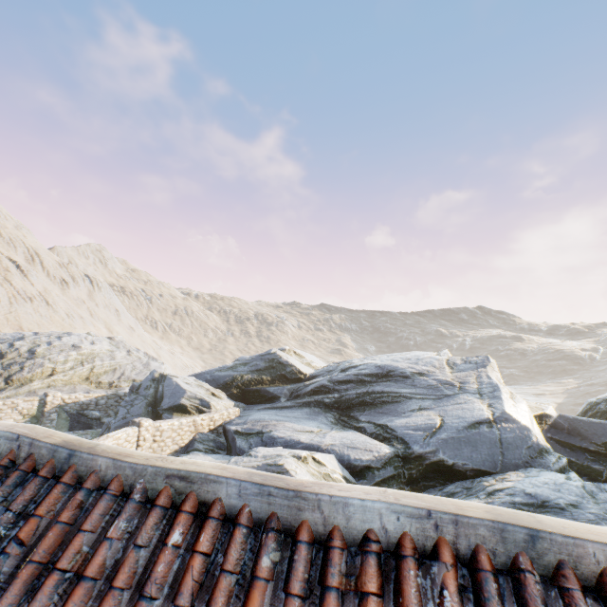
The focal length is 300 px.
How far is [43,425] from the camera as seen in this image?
17266 millimetres

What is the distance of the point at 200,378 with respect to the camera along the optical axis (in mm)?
21406

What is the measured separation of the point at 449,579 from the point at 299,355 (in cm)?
2641

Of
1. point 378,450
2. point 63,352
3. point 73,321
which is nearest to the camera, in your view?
point 378,450

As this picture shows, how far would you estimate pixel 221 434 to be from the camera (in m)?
16.8

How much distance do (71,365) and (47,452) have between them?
90.5ft

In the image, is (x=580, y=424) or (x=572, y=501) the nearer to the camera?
(x=572, y=501)

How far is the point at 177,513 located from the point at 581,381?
105m

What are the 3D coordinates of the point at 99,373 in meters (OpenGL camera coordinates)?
(-16.94, -5.78, -25.16)

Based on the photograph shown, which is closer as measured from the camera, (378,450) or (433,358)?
(378,450)

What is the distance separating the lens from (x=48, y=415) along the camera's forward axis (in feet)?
57.3

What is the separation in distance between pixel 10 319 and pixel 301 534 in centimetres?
6149

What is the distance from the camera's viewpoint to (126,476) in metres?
2.06

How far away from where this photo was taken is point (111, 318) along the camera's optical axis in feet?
249

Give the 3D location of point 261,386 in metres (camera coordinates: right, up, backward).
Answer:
(-3.05, -5.99, -21.91)

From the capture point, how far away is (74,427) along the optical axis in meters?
18.5

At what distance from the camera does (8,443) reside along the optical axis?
7.54 feet

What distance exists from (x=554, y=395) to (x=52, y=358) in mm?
94678

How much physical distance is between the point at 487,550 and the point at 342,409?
640 inches

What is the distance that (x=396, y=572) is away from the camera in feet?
5.14

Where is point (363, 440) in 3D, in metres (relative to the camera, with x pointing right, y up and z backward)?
(2.46, -5.60, -12.40)

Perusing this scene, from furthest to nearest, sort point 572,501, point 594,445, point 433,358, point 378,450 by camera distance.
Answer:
point 433,358, point 594,445, point 378,450, point 572,501

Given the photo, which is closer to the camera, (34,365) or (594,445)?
(594,445)
